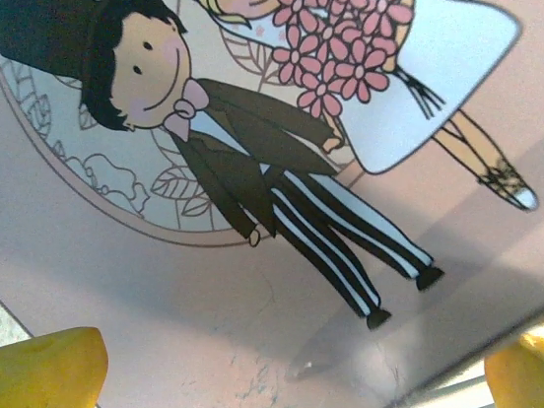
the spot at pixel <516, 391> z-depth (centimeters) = 7.8
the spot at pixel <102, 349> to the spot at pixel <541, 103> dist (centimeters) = 10.7
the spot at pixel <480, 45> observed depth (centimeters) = 6.4
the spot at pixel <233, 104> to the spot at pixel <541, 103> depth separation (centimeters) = 2.0
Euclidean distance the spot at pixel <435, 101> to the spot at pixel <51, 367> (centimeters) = 8.9
